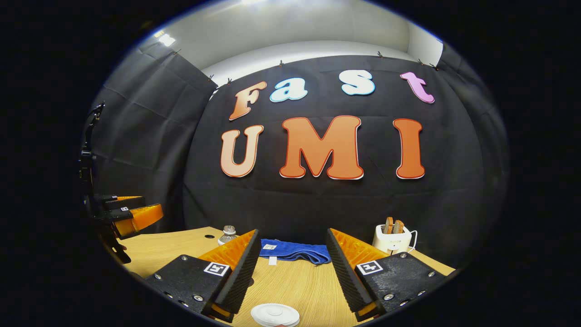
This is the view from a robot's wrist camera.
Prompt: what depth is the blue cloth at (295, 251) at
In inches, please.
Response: 18.2 in

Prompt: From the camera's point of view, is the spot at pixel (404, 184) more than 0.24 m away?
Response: yes

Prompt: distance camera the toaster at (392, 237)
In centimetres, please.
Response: 29.7 cm

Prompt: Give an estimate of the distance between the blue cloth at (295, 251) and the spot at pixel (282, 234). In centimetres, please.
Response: 14.3 cm

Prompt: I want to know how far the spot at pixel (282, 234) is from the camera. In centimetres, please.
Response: 59.3 cm

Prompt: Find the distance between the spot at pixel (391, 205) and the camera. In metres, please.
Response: 0.450 m

